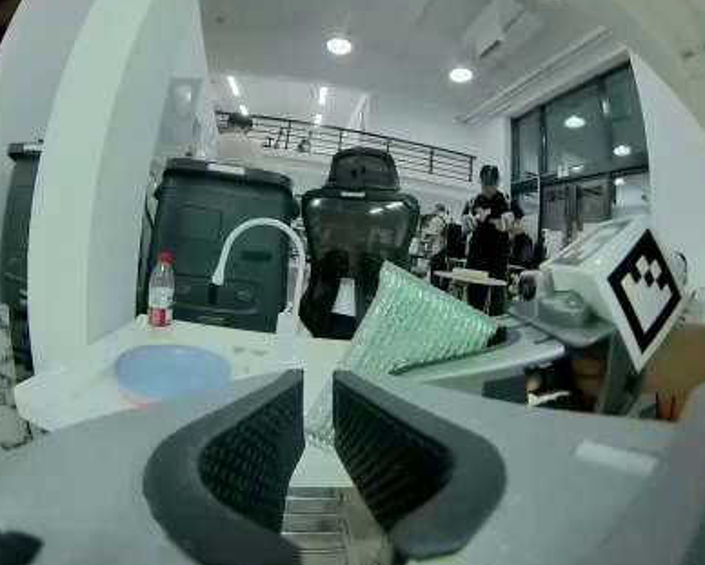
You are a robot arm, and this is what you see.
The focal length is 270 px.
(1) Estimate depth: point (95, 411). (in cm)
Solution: 33.6 centimetres.
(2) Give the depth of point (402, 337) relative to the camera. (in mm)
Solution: 170 millimetres.
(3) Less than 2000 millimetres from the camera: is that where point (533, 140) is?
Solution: No.
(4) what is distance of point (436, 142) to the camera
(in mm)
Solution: 6191 millimetres.
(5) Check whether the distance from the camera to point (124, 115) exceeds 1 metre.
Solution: No.
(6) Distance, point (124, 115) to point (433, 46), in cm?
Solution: 623.8 centimetres.
